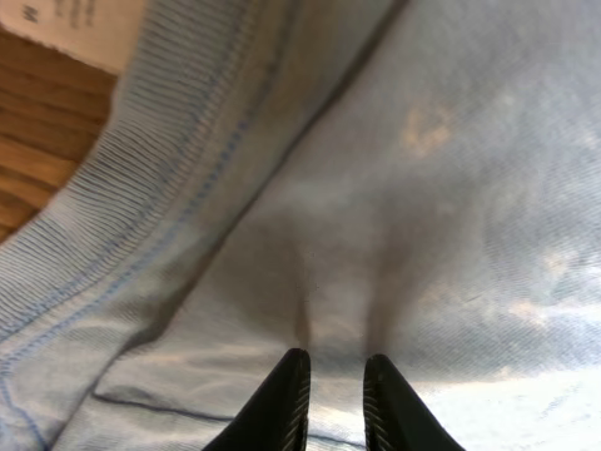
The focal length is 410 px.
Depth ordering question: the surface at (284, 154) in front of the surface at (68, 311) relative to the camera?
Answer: yep
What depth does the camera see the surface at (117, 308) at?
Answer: 105 millimeters
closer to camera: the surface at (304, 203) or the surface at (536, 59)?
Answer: the surface at (536, 59)
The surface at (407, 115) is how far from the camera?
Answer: 71 millimeters
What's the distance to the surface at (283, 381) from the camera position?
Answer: 75 millimeters
